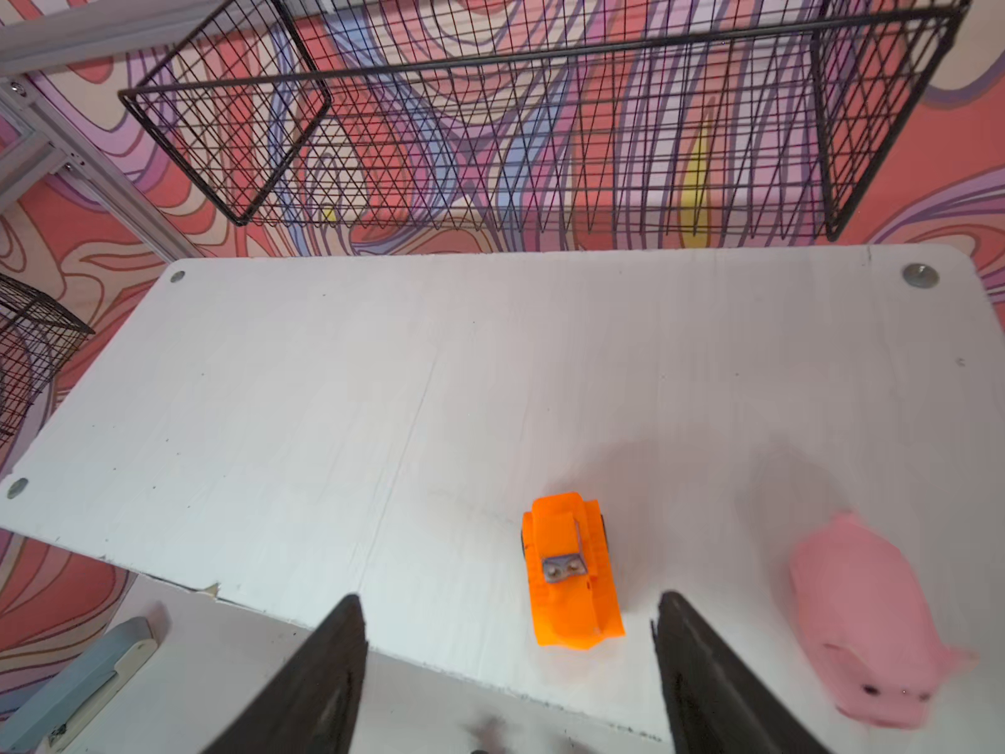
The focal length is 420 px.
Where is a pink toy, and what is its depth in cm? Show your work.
Pixel: (881, 658)
Endpoints: (814, 667), (921, 590)
Span in the image = sqrt((921 - 814)^2 + (667 - 590)^2) = 132 px
Physical span: about 3.4 cm
Distance from the camera = focal length * physical span / span in the image = 420 * 3.4 / 132 = 10.8 cm
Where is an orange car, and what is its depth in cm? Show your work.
Pixel: (571, 587)
Endpoints: (528, 580), (610, 564)
Span in the image = sqrt((610 - 528)^2 + (580 - 564)^2) = 84 px
Physical span: about 2.8 cm
Distance from the camera = focal length * physical span / span in the image = 420 * 2.8 / 84 = 14.0 cm
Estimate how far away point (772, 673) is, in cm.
13.0
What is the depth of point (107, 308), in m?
0.60
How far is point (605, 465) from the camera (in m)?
0.18
